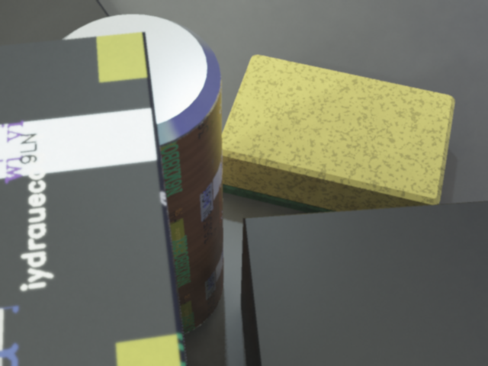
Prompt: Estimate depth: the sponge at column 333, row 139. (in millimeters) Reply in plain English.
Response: It's about 324 mm away.

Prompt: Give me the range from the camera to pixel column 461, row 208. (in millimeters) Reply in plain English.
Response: Roughly 258 mm.

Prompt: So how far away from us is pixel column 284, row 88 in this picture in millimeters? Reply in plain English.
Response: Pixel column 284, row 88 sits about 342 mm away.

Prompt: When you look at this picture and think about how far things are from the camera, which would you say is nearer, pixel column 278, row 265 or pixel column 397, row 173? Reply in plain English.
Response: Pixel column 278, row 265 is nearer.

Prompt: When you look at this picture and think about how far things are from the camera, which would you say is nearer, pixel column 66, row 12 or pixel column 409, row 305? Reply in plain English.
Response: Closer: pixel column 409, row 305

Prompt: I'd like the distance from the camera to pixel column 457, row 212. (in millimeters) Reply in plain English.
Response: Maybe 257 mm.

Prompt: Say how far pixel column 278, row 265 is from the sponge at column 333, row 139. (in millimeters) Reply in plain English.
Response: About 97 mm apart.

